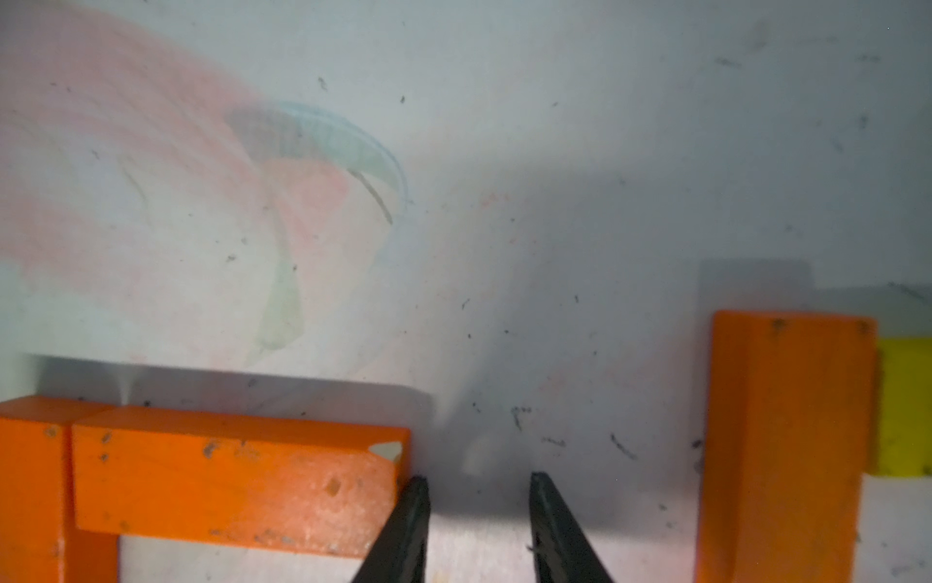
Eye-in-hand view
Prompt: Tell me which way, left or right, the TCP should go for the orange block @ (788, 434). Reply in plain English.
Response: The side of the gripper that the orange block @ (788, 434) is on is the right.

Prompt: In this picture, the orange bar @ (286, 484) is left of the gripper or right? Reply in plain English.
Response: Relative to my fingers, the orange bar @ (286, 484) is on my left.

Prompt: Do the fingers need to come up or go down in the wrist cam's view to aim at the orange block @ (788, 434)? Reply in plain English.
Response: Seen from the hand camera, aiming at the orange block @ (788, 434) calls for a shift up.

